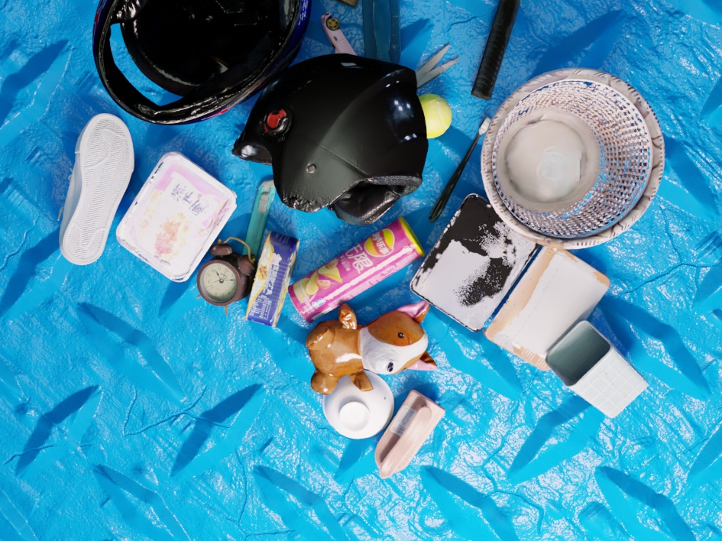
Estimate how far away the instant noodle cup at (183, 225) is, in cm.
110.3
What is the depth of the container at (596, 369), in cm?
105.2
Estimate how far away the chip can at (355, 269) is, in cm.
108.4
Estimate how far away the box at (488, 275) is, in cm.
105.9
